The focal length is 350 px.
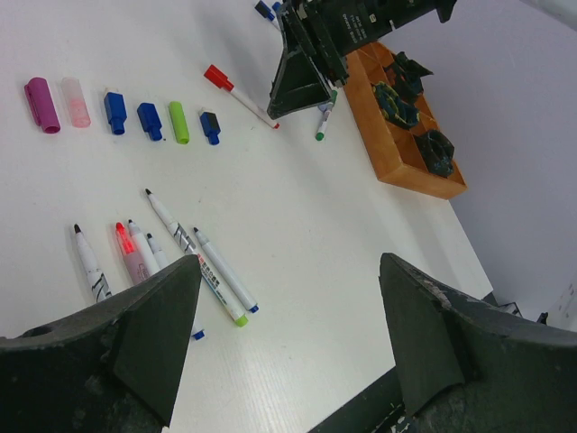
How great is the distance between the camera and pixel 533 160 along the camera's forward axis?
704 mm

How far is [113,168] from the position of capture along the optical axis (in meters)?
0.27

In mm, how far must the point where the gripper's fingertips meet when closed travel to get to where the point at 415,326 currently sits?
60

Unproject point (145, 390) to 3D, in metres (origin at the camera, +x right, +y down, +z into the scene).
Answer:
(-0.039, 0.046, 0.092)

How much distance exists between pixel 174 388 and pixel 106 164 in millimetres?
211

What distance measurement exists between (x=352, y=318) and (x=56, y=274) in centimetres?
28.1

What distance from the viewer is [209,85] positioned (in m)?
0.39

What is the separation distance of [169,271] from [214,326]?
0.17 meters

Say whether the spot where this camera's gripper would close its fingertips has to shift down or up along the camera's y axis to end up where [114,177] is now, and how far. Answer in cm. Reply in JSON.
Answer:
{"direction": "up", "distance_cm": 4.9}

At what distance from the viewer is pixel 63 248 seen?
0.739ft

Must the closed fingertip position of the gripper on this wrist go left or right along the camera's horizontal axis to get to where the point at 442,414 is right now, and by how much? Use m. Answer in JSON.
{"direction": "right", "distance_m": 0.039}

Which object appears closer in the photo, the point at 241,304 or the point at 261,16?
the point at 241,304

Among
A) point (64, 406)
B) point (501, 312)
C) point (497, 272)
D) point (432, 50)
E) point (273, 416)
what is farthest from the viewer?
point (432, 50)

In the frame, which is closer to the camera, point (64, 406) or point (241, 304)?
point (64, 406)

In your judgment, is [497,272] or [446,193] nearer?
[446,193]

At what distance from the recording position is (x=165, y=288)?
108 millimetres

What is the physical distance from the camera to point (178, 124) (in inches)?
12.88

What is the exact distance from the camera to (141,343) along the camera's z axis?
3.56 inches

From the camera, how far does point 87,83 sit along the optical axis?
290 millimetres

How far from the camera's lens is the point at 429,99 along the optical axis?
83.9cm

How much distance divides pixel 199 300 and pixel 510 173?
0.72 m

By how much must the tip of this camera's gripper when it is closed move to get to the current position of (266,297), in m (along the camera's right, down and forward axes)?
(-0.023, 0.054, 0.169)

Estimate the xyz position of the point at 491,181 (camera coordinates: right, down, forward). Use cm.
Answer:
(42.9, -7.4, 75.7)

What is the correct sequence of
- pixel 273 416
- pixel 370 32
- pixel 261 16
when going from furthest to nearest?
pixel 261 16 → pixel 370 32 → pixel 273 416

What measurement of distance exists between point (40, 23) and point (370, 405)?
0.45 m

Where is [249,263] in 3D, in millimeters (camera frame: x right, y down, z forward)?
(-41, 44, 321)

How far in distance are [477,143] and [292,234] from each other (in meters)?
0.59
